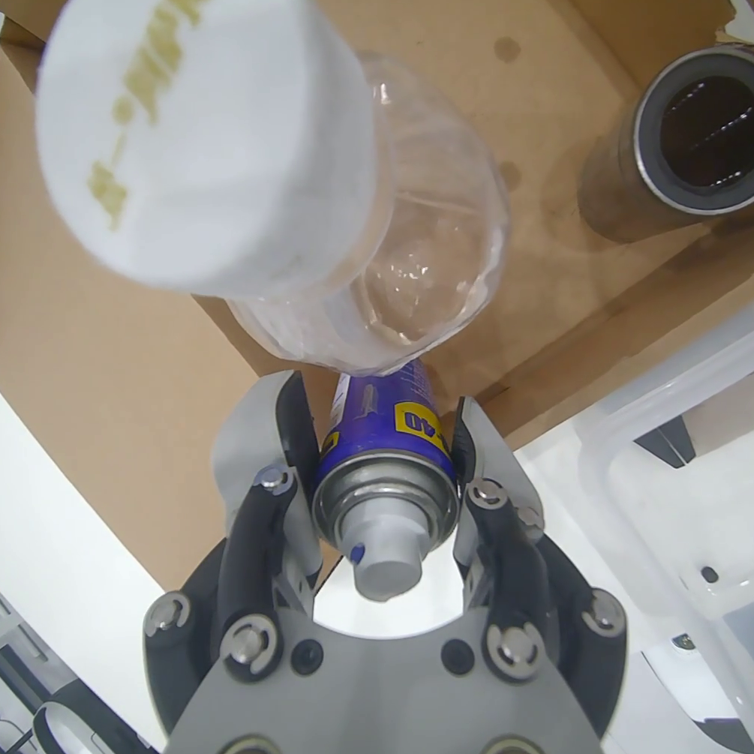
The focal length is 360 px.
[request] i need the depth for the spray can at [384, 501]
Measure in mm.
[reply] Looks like 100 millimeters.
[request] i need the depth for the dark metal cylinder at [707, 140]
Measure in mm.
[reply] Looks like 115 millimeters.
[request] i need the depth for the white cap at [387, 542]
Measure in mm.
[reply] Looks like 92 millimeters.
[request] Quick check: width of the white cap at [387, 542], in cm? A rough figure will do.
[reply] That'd be about 2 centimeters.
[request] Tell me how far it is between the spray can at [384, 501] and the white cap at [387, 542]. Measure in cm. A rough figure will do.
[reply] ~1 centimeter
